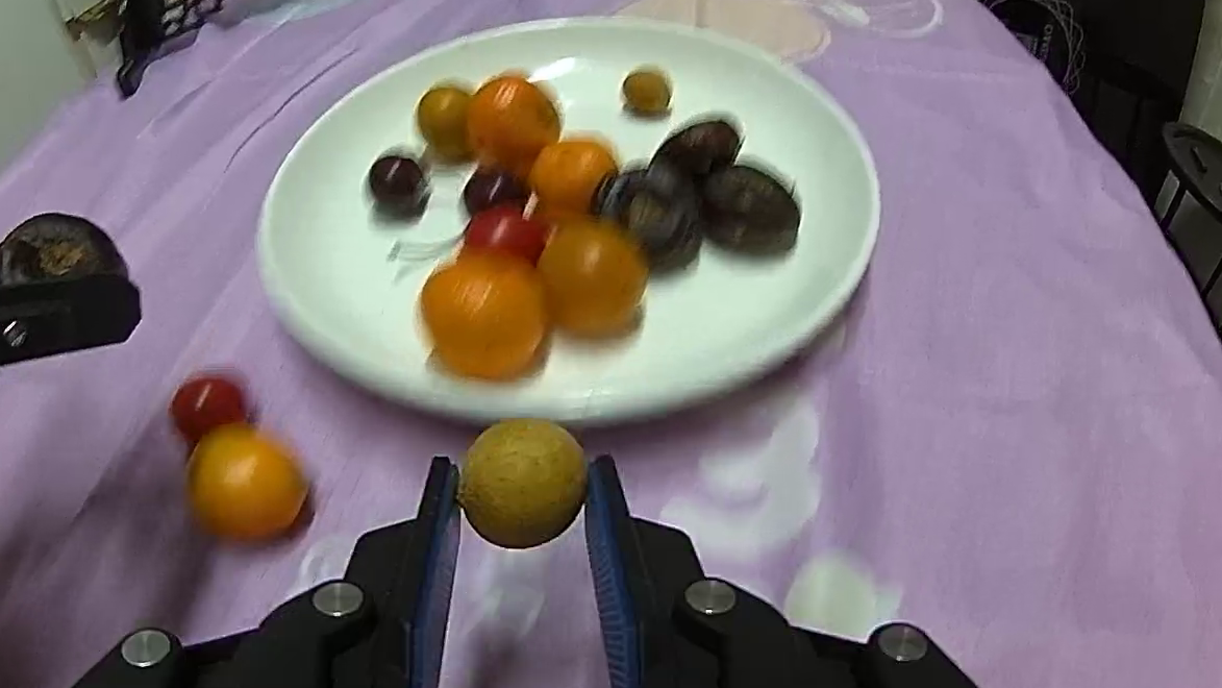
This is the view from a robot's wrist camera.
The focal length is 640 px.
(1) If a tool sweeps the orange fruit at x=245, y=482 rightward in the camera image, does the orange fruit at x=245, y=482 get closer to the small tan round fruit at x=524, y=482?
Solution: yes
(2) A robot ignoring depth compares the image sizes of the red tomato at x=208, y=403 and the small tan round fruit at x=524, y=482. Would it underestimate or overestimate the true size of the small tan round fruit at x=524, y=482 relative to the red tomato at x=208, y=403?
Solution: overestimate
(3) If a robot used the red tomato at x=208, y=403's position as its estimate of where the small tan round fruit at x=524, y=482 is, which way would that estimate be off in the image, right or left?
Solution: left
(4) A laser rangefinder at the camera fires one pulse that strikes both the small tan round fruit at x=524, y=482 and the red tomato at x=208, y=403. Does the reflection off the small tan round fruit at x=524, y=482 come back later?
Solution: no
